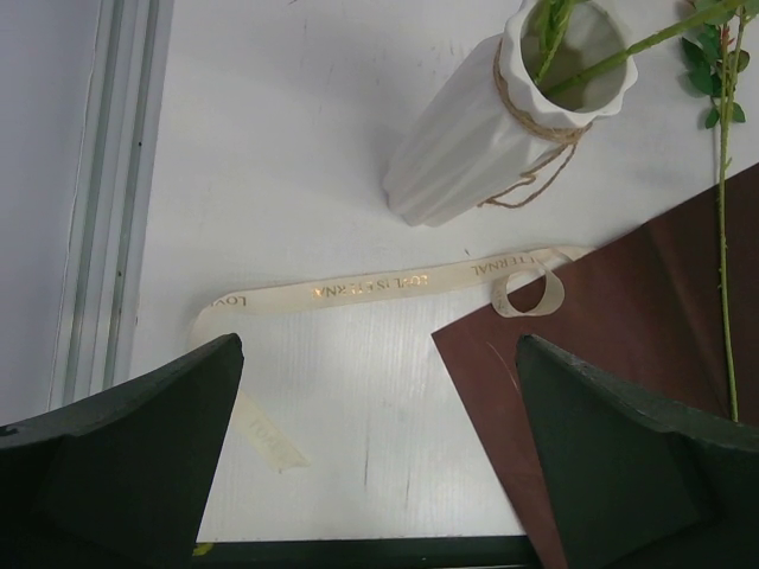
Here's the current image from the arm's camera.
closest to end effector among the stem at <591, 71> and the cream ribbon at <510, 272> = stem
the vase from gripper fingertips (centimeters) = 16.7
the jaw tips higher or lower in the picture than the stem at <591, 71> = lower
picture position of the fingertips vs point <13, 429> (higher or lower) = higher
